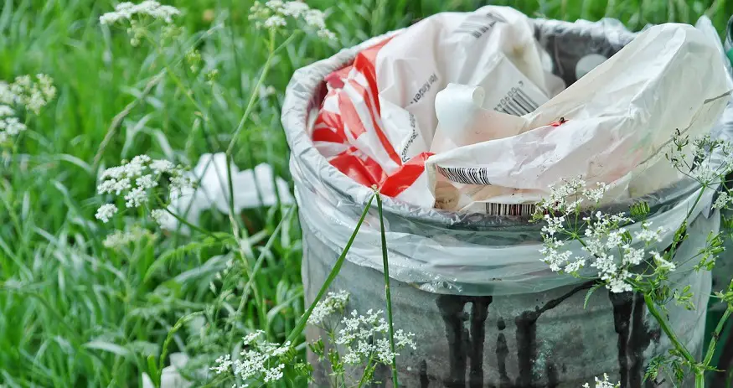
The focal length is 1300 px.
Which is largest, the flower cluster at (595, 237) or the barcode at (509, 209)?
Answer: flower cluster
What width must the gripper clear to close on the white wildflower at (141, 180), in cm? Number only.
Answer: 8.8
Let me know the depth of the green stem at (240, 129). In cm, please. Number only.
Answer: 129.6
